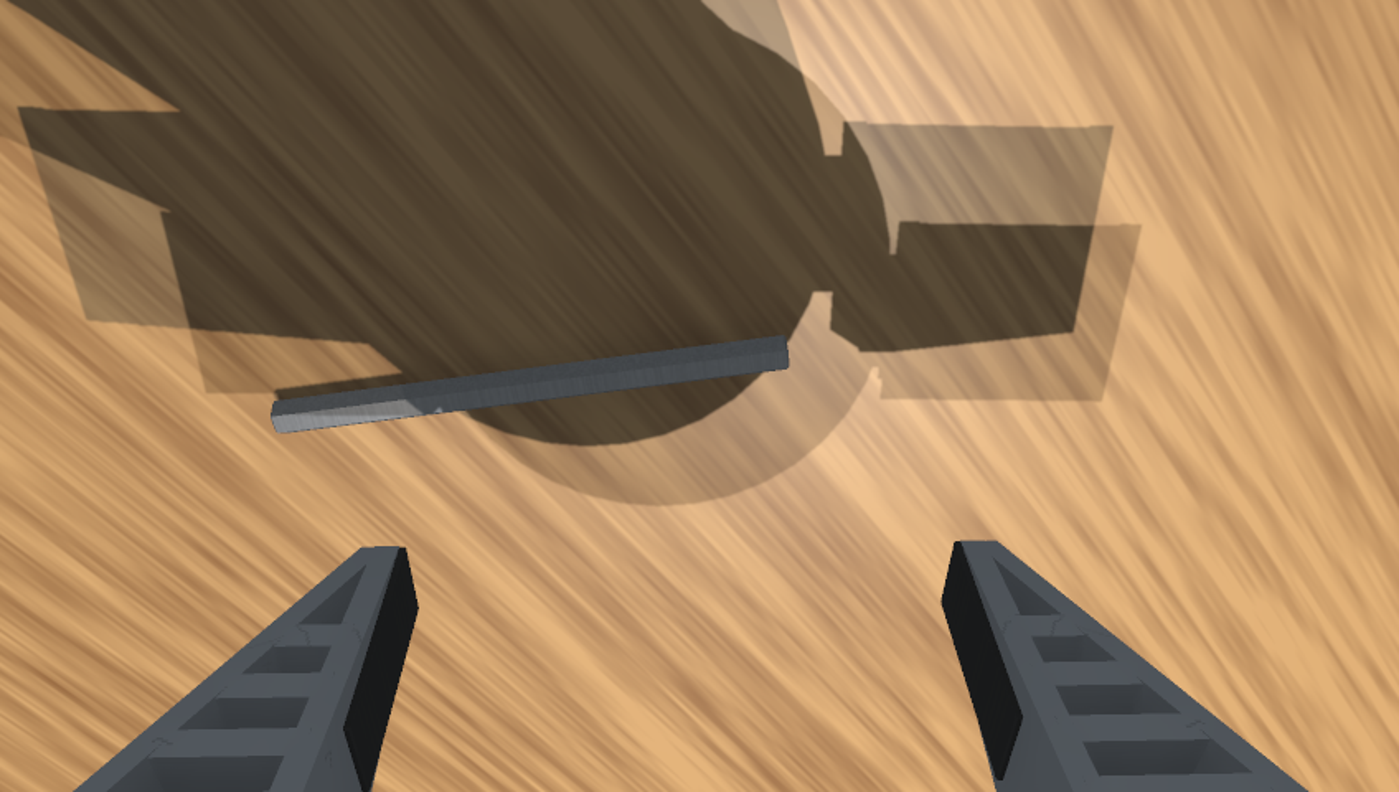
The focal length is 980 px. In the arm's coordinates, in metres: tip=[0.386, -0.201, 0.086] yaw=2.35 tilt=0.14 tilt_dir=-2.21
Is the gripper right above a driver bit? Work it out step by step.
Driver bit: at (532, 385)
Spot straight below the gripper: (683, 402)
Offset right in the image ≈ -0.024 m
Offset up in the image ≈ 0.006 m
Image right, in the arm's axes = (cos(yaw), sin(yaw)) = (cos(2.35), sin(2.35)) = (-0.703, 0.711)
Image up, in the arm's axes = (-sin(yaw), cos(yaw)) = (-0.711, -0.703)
Move = offset right · image right + offset up · image up = -0.024 · (-0.703, 0.711) + 0.006 · (-0.711, -0.703) = (0.013, -0.021) m
Target = tip + move = (0.386, -0.201) + (0.013, -0.021) = (0.399, -0.222) m
Length of the move = √(0.013² + (-0.021)²) = 0.025 m
Lined up (within 0.02 m)? 0.025 ≥ 0.02, so no
